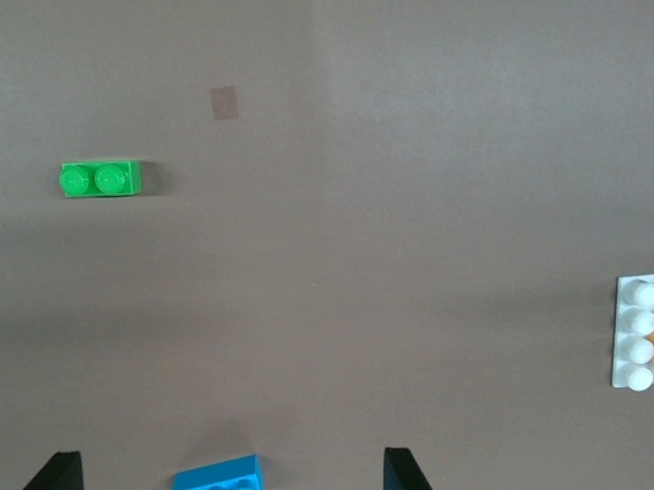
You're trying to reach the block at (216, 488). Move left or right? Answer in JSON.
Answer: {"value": "left"}
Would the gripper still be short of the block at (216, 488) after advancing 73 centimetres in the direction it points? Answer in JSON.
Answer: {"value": false}
